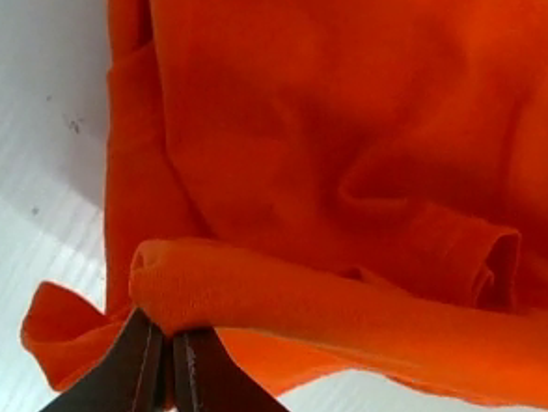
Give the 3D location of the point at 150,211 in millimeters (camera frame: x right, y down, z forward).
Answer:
(-39, 2, 219)

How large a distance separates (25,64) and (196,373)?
15.8 centimetres

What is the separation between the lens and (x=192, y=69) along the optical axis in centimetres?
21.8

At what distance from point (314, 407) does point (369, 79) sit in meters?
0.125

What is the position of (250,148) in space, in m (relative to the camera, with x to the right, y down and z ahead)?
(-0.009, -0.017, 0.227)

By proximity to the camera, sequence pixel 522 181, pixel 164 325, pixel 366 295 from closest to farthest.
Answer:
pixel 164 325 → pixel 366 295 → pixel 522 181

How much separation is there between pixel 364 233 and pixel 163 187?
0.220ft

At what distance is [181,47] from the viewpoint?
0.692 ft

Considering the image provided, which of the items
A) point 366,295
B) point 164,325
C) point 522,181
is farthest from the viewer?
point 522,181

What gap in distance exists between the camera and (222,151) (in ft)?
0.737

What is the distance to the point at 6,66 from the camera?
22.5 cm

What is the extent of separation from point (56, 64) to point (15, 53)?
0.013m

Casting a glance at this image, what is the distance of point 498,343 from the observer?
181 mm

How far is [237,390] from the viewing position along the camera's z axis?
0.096m

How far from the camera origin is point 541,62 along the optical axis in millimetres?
245

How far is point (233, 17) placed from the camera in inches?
8.69

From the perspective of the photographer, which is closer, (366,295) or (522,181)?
(366,295)

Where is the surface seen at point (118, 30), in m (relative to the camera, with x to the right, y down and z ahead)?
(-0.046, -0.051, 0.211)

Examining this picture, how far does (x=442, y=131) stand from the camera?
0.244 metres

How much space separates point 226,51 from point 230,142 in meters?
0.027

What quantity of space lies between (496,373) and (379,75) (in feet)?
0.330
